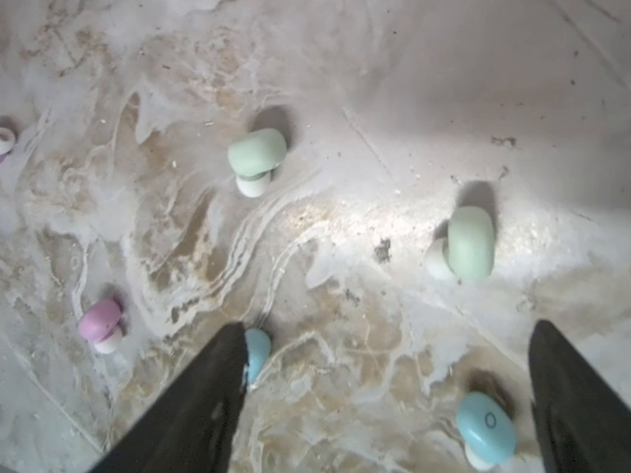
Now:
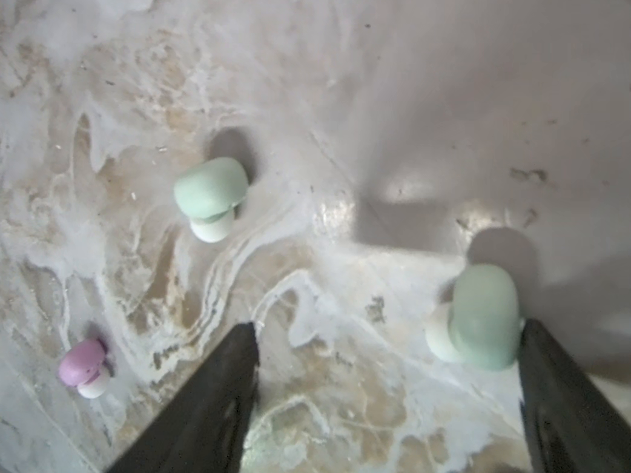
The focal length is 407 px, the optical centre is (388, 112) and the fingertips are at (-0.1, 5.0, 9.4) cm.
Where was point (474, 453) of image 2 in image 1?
[453, 363]
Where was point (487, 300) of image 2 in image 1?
[472, 234]
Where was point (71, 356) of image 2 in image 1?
[92, 313]
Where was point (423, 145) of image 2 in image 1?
[429, 120]
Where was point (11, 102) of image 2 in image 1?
[60, 81]
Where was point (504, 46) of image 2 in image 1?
[490, 51]
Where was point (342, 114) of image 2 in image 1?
[369, 97]
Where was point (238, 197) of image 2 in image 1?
[279, 160]
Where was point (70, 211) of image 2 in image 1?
[105, 179]
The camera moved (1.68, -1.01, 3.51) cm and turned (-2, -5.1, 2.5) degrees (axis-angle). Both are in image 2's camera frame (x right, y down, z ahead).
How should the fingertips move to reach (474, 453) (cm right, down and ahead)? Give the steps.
Match in image 1: (453, 363)
Lens distortion: small
Without the rotation = (453, 363) rotated by (2, 5.1, -2.5) degrees = (500, 345)
Shift in y = 345 - 453 = -108 px
Pixels from centre = 345 - 112 = 233 px
Depth = (focal length × move down - pixels from centre × move ahead) / shift = (407 × (-1.01) - 233 × 3.51) / (-108) = (-411.07 - 817.83) / (-108) = -1228.9 / (-108) = 11.4 cm
Right of the camera ≈ 2.4 cm
Down from the camera ≈ 9.0 cm
Offset = (right, down, depth) - fingertips = (2.4, 9.0, 11.4) - (-0.1, 5.0, 9.4) = (2.5, 4.0, 2.0) cm
If I closed now, would that point be between the fingertips? no
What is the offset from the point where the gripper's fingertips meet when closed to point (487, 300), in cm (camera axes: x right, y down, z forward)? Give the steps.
Match in image 1: (472, 234)
Lens distortion: small
Without the rotation = (472, 234) rotated by (2, 5.1, -2.5) degrees = (515, 217)
Shift in y = 217 - 300 = -83 px
Pixels from centre = 217 - 112 = 105 px
Depth = (focal length × move down - pixels from centre × move ahead) / shift = (407 × (-1.01) - 105 × 3.51) / (-83) = (-411.07 - 368.55) / (-83) = -779.62 / (-83) = 9.4 cm
Right of the camera ≈ 2.3 cm
Down from the camera ≈ 4.1 cm
Offset = (right, down, depth) - fingertips = (2.3, 4.1, 9.4) - (-0.1, 5.0, 9.4) = (2.4, -0.9, 0.0) cm
If I closed now, would that point be between the fingertips? maybe
